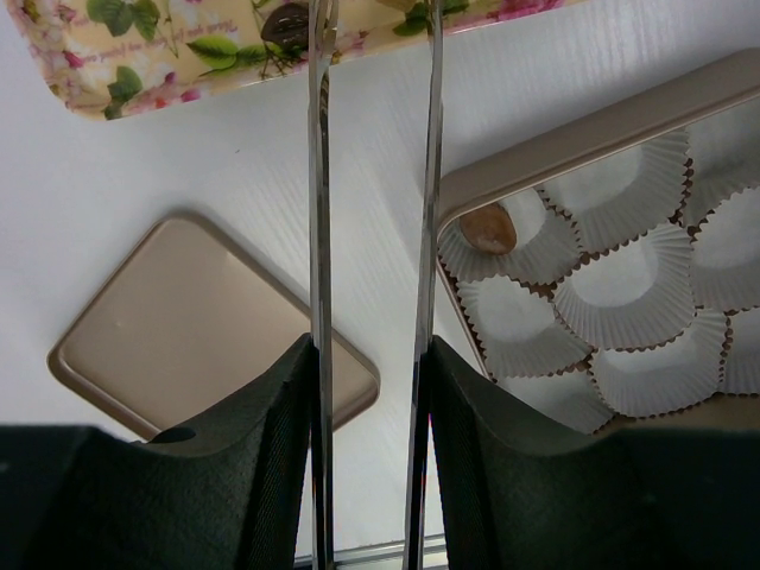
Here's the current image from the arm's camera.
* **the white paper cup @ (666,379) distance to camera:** 11 inches
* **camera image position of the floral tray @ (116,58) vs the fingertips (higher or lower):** higher
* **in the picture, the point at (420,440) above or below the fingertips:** below
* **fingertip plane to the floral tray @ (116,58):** 6 inches
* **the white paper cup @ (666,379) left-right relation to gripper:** right
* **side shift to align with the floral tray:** 5 inches left
